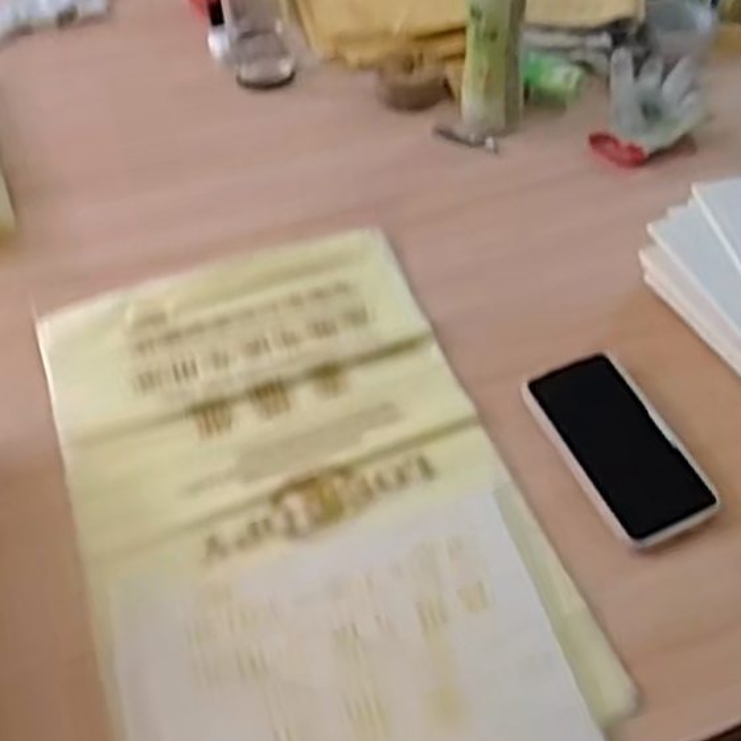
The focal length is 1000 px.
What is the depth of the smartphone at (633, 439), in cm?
73.6
